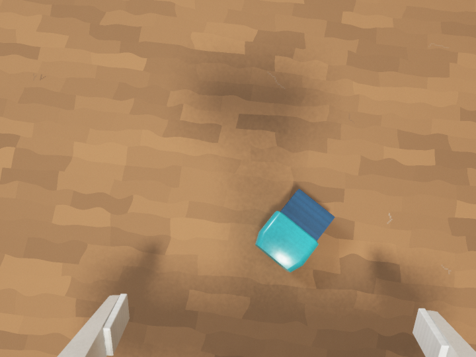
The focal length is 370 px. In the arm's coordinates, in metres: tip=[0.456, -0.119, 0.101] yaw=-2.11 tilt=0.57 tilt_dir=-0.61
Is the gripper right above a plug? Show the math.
Plug: at (293, 231)
Going straight down, the gripper lands at: (258, 297)
Gap right in the image ≈ 0.014 m
Gap up in the image ≈ 0.032 m
Image right, in the arm's axes = (cos(yaw), sin(yaw)) = (cos(-2.11), sin(-2.11)) = (-0.513, -0.858)
Image up, in the arm's axes = (-sin(yaw), cos(yaw)) = (0.858, -0.513)
Move = gap right · image right + gap up · image up = 0.014 · (-0.513, -0.858) + 0.032 · (0.858, -0.513) = (0.020, -0.028) m
Goal = tip + move = (0.456, -0.119) + (0.020, -0.028) = (0.476, -0.147) m
Distance to move = √(0.020² + (-0.028)²) = 0.034 m
Lined up (within 0.02 m)? 0.034 ≥ 0.02, so no
